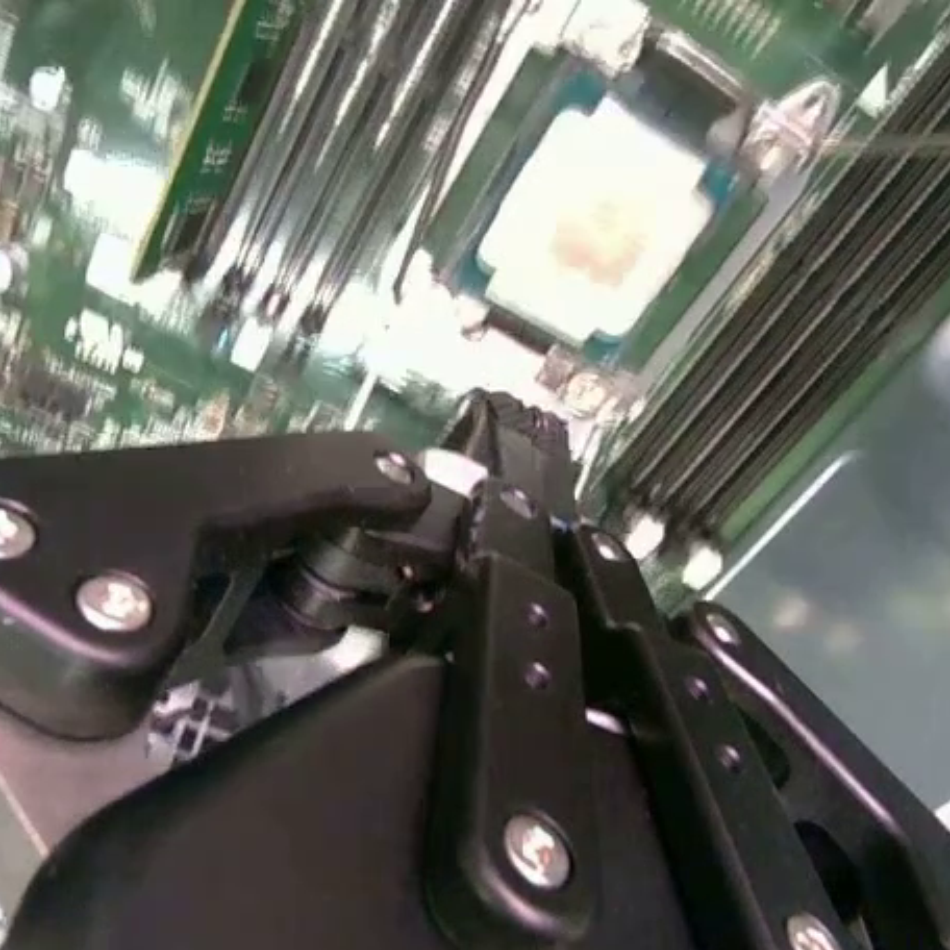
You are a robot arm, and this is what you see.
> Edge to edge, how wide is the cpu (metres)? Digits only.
0.042
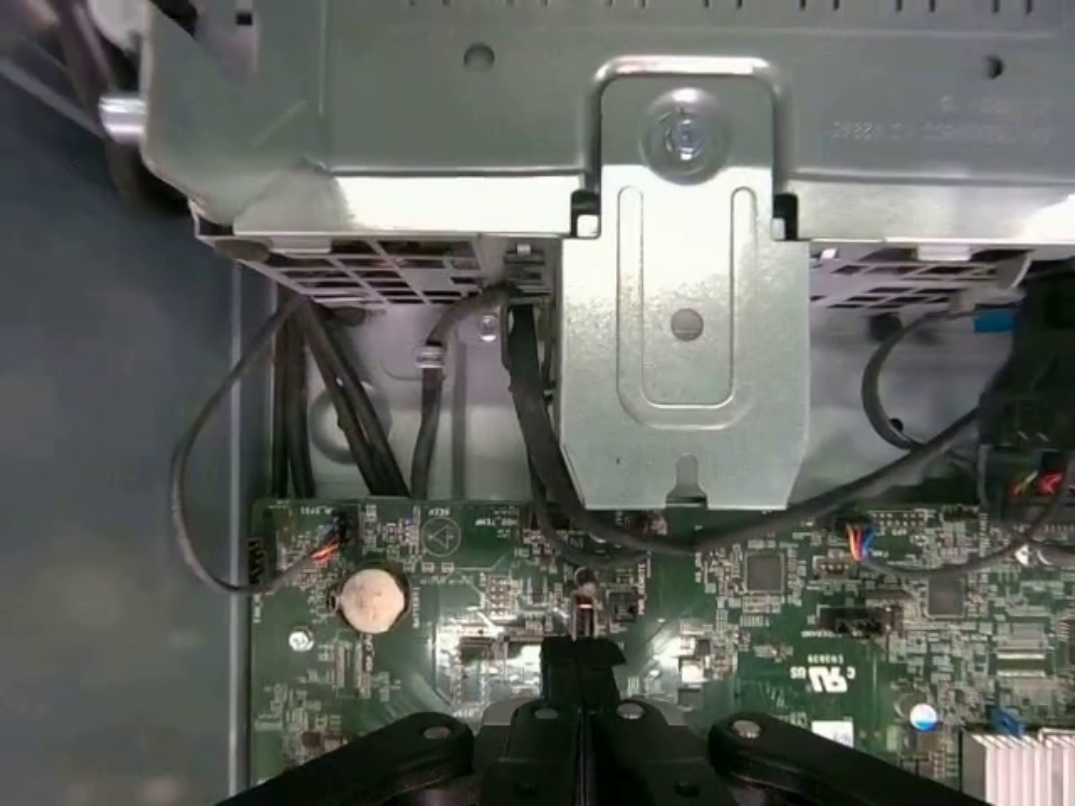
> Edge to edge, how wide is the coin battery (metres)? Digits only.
0.020
